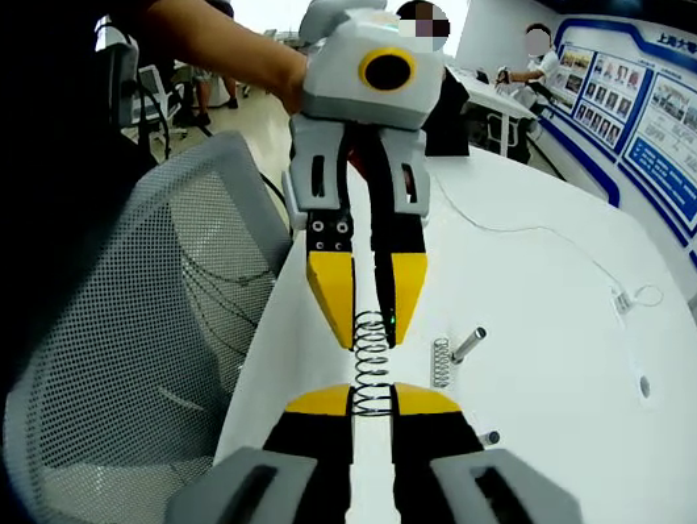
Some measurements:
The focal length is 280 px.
**Question:** Need depth of the spot at pixel (576,79) from the camera. I need it in mm.
**Answer:** 2038 mm

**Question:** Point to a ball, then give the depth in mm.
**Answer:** can't see any ball

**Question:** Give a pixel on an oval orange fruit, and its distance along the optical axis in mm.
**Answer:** not in frame

**Question:** Quick one: depth of the pin at (464,345)? I need it in mm.
**Answer:** 242 mm

